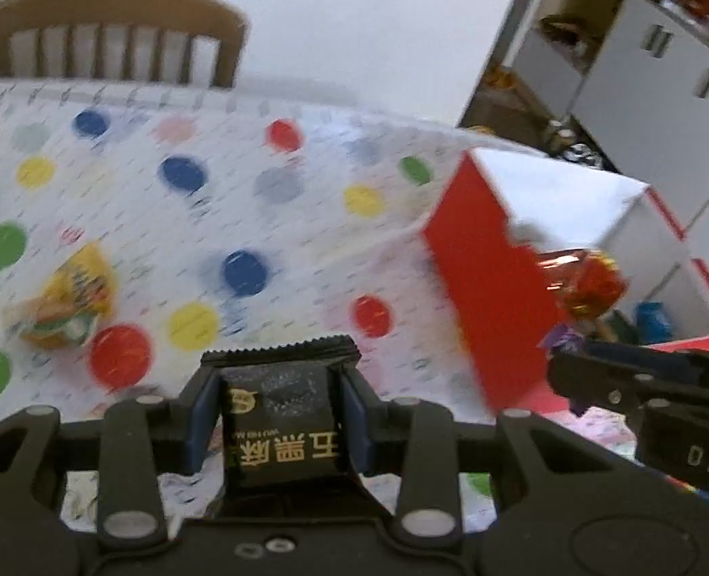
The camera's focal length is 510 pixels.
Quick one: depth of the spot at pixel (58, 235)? 357 mm
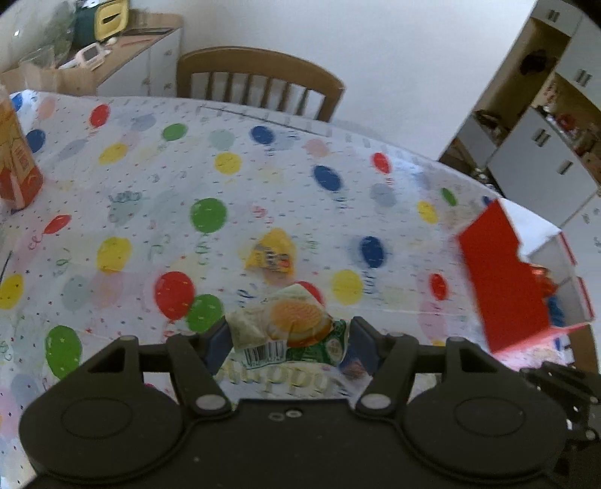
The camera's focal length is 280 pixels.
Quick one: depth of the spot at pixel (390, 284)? 321 mm
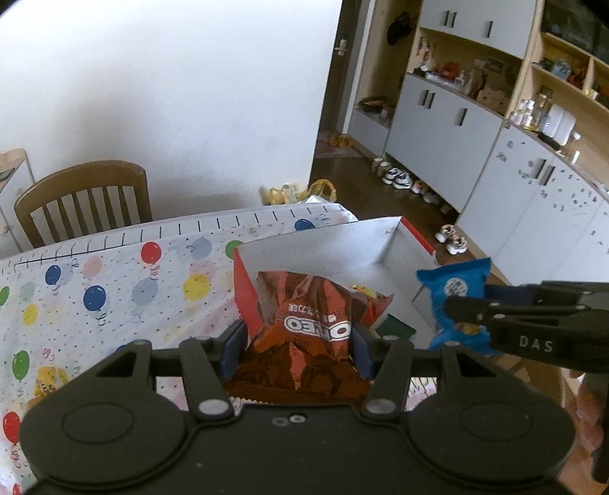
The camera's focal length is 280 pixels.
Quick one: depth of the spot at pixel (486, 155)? 1486 mm
